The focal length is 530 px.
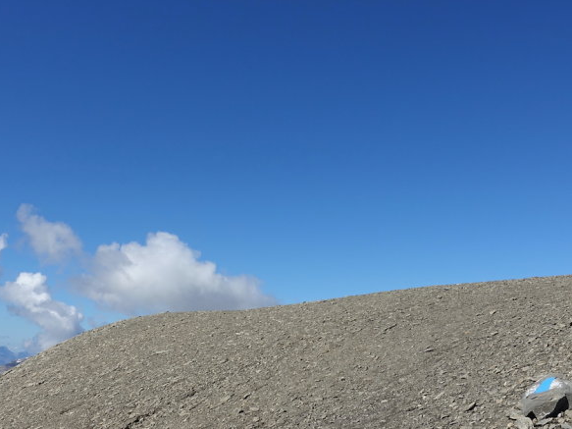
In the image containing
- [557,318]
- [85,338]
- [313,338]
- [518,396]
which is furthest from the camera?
[85,338]

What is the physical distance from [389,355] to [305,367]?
9.77ft

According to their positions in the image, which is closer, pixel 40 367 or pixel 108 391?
pixel 108 391

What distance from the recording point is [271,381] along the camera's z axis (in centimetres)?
1802

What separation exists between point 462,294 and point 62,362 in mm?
18638

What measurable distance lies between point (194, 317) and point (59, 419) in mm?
11565

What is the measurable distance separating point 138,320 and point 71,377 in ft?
25.6

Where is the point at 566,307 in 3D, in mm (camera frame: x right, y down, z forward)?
(9631, 3270, 18207)

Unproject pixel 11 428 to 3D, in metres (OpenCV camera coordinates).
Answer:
(-9.51, 7.45, 17.67)

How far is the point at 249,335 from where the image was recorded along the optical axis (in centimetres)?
2379

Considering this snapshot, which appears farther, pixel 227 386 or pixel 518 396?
pixel 227 386

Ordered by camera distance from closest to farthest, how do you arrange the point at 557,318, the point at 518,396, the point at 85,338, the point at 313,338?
the point at 518,396 → the point at 557,318 → the point at 313,338 → the point at 85,338

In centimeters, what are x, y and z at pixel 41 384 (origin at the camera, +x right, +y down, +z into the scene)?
(-1035, 725, 2177)

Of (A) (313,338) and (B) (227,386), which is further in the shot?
(A) (313,338)

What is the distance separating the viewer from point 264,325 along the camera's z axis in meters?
25.1

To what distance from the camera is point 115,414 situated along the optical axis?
56.6 feet

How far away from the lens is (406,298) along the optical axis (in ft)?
81.4

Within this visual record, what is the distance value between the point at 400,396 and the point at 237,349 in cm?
895

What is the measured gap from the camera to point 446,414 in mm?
12964

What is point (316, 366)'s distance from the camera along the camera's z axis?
1856cm

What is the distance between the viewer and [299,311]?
26.6m

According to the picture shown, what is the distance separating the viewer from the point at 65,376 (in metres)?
22.0

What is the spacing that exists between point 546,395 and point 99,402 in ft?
47.6
